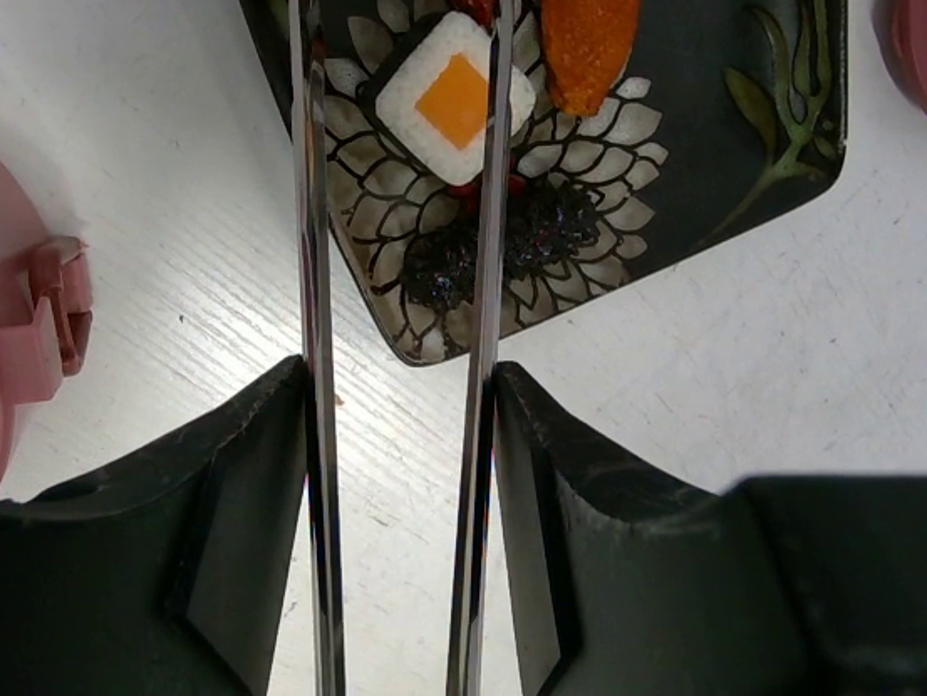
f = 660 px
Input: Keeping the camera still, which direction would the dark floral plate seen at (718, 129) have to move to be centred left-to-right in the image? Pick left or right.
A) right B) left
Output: B
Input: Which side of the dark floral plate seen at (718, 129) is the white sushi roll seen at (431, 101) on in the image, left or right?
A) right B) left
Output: B
